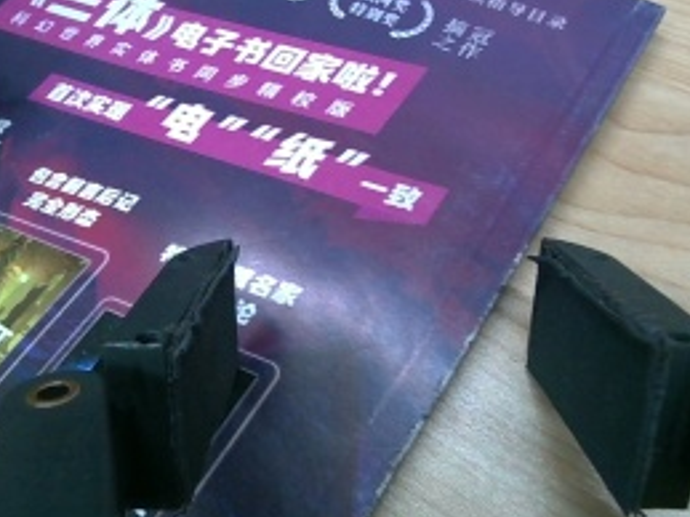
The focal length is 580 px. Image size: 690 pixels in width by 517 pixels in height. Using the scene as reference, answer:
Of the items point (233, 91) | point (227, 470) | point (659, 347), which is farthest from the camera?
point (233, 91)

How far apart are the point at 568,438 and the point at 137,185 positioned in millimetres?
103

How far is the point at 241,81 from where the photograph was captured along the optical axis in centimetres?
14.2

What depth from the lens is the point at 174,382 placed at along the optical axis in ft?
0.218

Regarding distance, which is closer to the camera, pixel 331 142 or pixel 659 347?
pixel 659 347

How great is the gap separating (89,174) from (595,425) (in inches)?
4.62

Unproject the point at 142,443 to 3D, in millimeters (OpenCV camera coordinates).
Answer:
(-24, 22, 68)

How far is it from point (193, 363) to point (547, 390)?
63mm

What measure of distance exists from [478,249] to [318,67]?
2.44 inches

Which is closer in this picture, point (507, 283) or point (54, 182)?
point (507, 283)

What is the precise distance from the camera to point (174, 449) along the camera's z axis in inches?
2.70

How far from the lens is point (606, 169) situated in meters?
0.123

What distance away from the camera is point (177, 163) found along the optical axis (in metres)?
0.132

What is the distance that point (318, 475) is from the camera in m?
0.096

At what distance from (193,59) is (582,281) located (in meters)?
0.113

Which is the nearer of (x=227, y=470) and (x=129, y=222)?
(x=227, y=470)

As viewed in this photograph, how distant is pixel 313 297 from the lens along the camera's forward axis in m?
0.111

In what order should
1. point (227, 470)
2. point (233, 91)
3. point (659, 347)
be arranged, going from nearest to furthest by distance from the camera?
point (659, 347)
point (227, 470)
point (233, 91)

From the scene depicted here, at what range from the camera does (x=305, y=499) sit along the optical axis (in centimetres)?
9.5

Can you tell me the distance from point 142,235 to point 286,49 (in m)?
0.060

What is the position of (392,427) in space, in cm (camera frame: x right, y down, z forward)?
(0.8, 2.8, 9.8)

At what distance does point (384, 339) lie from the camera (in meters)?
0.105

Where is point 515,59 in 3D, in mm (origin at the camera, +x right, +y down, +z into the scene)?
(39, -46, 132)
